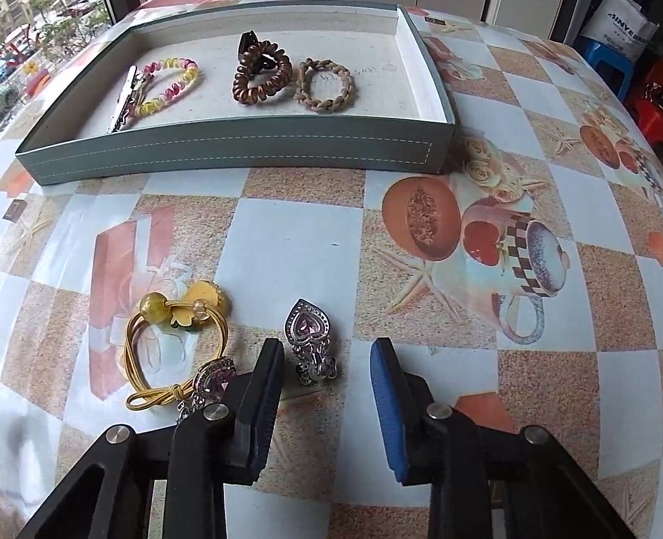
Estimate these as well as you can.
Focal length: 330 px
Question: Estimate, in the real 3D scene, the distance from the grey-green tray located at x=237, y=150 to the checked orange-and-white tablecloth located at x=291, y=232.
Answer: 2.2 inches

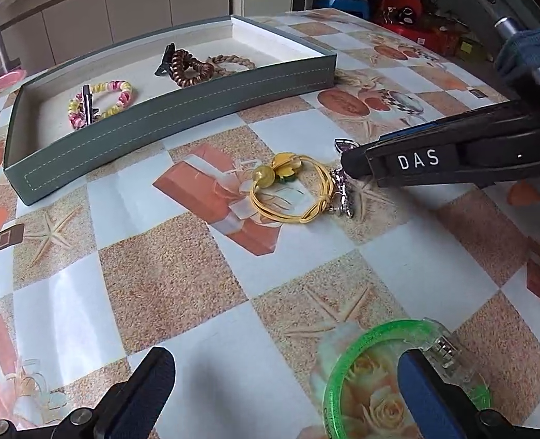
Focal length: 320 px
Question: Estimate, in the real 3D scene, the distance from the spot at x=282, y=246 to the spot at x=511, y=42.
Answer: 5.5 inches

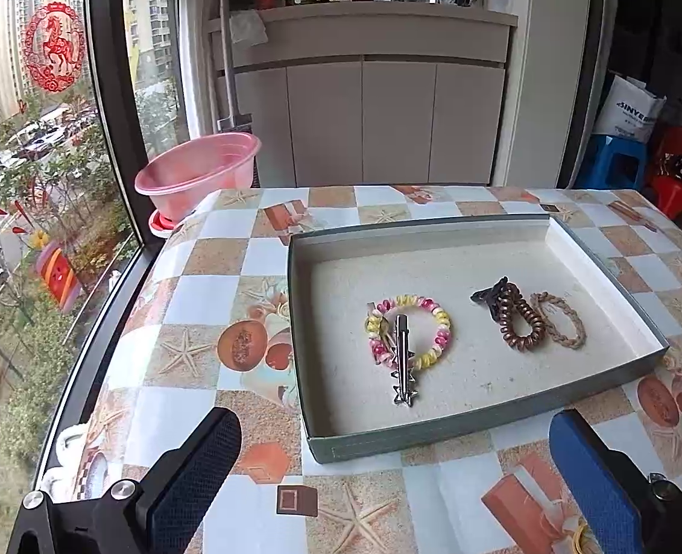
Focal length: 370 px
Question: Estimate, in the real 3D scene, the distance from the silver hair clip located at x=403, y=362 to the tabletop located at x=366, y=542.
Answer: 4.9 inches

